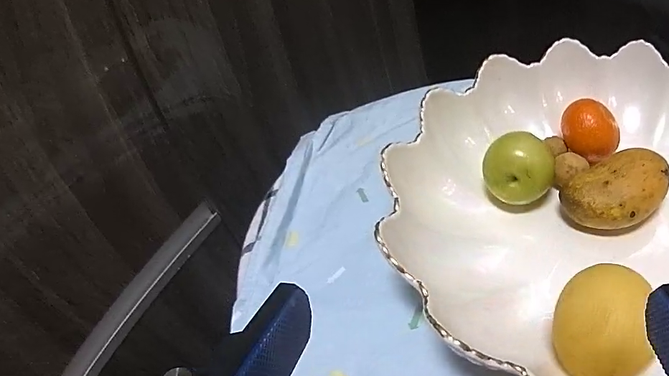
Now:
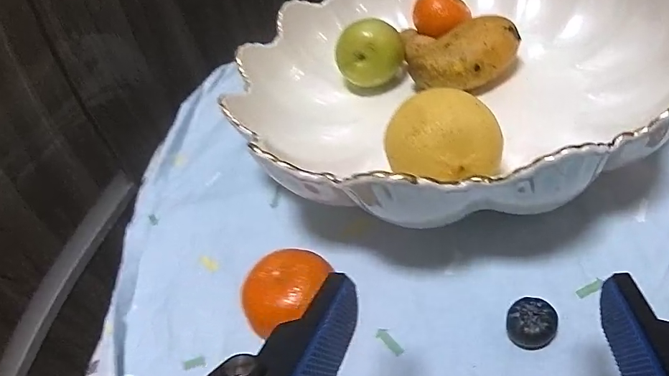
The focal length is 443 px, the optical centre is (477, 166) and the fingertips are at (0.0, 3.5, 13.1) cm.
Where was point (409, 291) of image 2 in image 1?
out of view
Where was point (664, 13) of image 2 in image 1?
out of view
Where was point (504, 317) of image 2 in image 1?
out of view
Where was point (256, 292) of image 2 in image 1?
out of view
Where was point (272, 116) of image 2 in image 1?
[417, 234]
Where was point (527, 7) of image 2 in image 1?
out of view
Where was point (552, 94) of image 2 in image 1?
out of view
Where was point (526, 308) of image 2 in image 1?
out of view
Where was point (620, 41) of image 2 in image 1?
out of view
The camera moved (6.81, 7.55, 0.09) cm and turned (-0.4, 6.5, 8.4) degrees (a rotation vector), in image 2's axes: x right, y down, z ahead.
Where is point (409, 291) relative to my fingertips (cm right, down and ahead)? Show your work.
In image 1: out of view, so can't triangulate
Estimated depth ≈ 19.3 cm
Right of the camera ≈ -3.1 cm
Down from the camera ≈ 5.7 cm
From the fingertips = (right, down, depth) − fingertips = (-3.1, 5.7, 19.3) − (0.0, 3.5, 13.1) = (-3.1, 2.2, 6.2) cm
Between the fingers? no
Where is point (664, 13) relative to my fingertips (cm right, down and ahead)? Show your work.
In image 1: out of view, so can't triangulate
Estimated depth ≈ 24.9 cm
Right of the camera ≈ 11.8 cm
Down from the camera ≈ -9.6 cm
From the fingertips = (right, down, depth) − fingertips = (11.8, -9.6, 24.9) − (0.0, 3.5, 13.1) = (11.8, -13.1, 11.8) cm
Between the fingers? no
